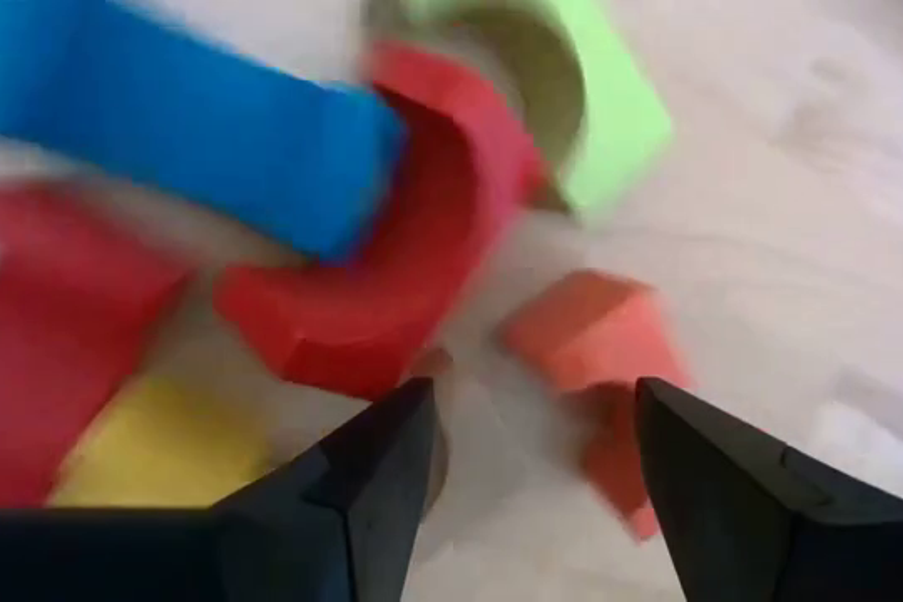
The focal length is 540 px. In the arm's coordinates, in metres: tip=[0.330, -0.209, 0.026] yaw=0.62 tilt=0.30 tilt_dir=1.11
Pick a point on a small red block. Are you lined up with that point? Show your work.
Small red block: at (606, 341)
Where the gripper would land: (490, 347)
Offset right in the picture ≈ 0.017 m
Offset up in the picture ≈ 0.009 m
Picture right, in the arm's axes = (cos(yaw), sin(yaw)) = (cos(0.62), sin(0.62)) = (0.814, 0.581)
Picture up, in the arm's axes = (-sin(yaw), cos(yaw)) = (-0.581, 0.814)
Move = offset right × picture right + offset up × picture up = 0.017 × (0.814, 0.581) + 0.009 × (-0.581, 0.814) = (0.009, 0.017) m
New position = tip + move = (0.330, -0.209) + (0.009, 0.017) = (0.339, -0.192) m
Distance to move = √(0.009² + 0.017²) = 0.019 m
Lined up (within 0.02 m)? 0.019 < 0.02, so yes
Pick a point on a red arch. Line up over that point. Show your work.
Red arch: at (398, 251)
Where the gripper would land: (490, 347)
Offset right in the picture ≈ -0.026 m
Offset up in the picture ≈ 0.029 m
Picture right, in the arm's axes = (cos(yaw), sin(yaw)) = (cos(0.62), sin(0.62)) = (0.814, 0.581)
Picture up, in the arm's axes = (-sin(yaw), cos(yaw)) = (-0.581, 0.814)
Move = offset right × picture right + offset up × picture up = -0.026 × (0.814, 0.581) + 0.029 × (-0.581, 0.814) = (-0.038, 0.009) m
New position = tip + move = (0.330, -0.209) + (-0.038, 0.009) = (0.292, -0.200) m
Distance to move = √((-0.038)² + 0.009²) = 0.039 m
Already lined up (within 0.02 m)? 0.039 ≥ 0.02, so no
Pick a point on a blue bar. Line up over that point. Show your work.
Blue bar: at (164, 107)
Where the gripper would land: (490, 347)
Offset right in the picture ≈ -0.063 m
Offset up in the picture ≈ 0.053 m
Picture right, in the arm's axes = (cos(yaw), sin(yaw)) = (cos(0.62), sin(0.62)) = (0.814, 0.581)
Picture up, in the arm's axes = (-sin(yaw), cos(yaw)) = (-0.581, 0.814)
Move = offset right × picture right + offset up × picture up = -0.063 × (0.814, 0.581) + 0.053 × (-0.581, 0.814) = (-0.082, 0.007) m
New position = tip + move = (0.330, -0.209) + (-0.082, 0.007) = (0.248, -0.202) m
Distance to move = √((-0.082)² + 0.007²) = 0.082 m
Already lined up (within 0.02 m)? 0.082 ≥ 0.02, so no
